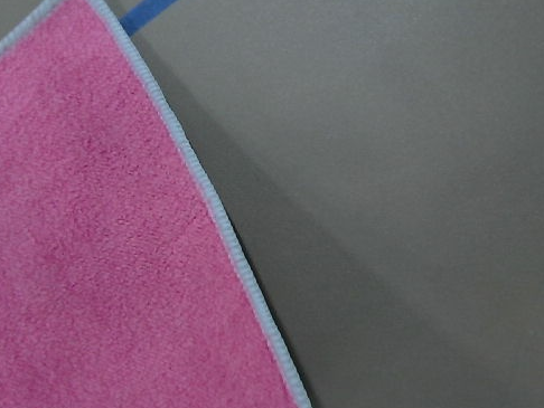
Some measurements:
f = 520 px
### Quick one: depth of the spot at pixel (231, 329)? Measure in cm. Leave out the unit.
21.3

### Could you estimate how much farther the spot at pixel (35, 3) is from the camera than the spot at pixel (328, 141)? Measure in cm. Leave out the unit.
4.3

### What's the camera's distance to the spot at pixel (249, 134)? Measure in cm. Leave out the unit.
22.3

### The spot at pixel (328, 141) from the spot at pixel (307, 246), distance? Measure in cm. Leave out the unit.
4.4

